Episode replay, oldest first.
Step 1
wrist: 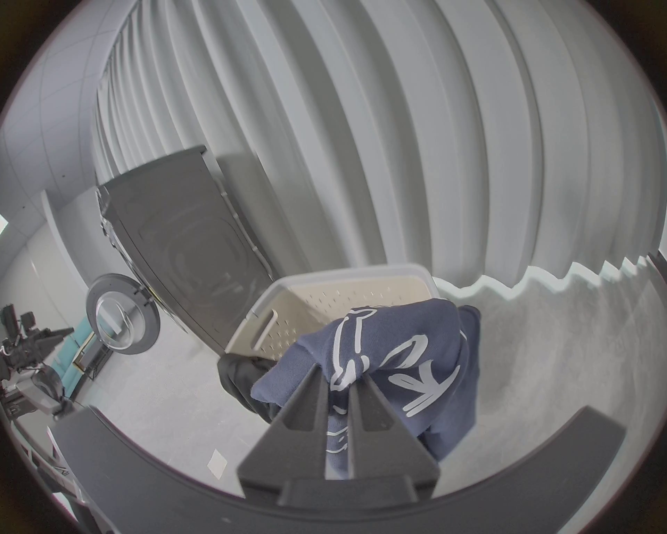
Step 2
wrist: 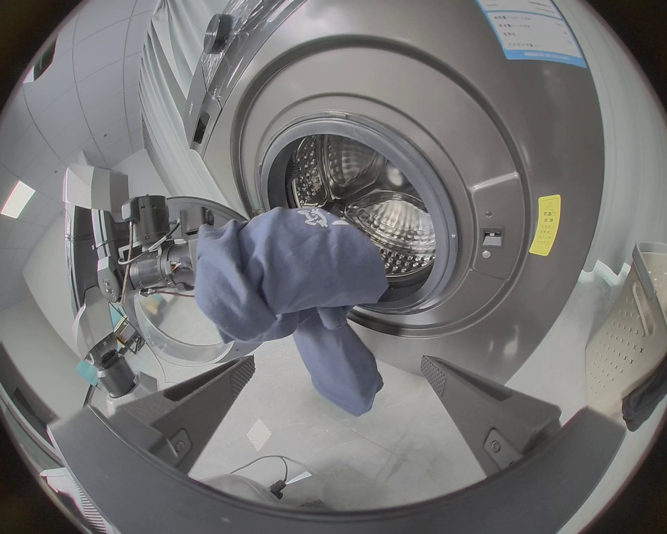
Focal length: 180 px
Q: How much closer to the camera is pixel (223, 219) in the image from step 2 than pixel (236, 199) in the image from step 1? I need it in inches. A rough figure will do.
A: 14
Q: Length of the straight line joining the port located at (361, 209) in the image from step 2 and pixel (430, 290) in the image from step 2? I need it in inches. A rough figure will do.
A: 16
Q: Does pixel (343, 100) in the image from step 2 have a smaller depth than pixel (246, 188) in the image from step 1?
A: Yes.
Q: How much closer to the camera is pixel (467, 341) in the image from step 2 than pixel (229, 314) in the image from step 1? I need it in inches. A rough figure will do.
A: 14
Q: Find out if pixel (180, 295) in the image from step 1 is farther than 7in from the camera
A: Yes.
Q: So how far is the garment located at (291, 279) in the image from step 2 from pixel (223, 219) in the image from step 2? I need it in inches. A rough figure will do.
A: 11
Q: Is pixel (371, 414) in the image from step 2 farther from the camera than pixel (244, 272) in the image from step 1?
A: No.
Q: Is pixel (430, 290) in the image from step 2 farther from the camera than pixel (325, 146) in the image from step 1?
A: No.
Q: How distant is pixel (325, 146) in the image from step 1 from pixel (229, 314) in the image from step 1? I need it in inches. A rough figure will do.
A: 25
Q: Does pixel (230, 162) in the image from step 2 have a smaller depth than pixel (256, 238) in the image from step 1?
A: Yes.
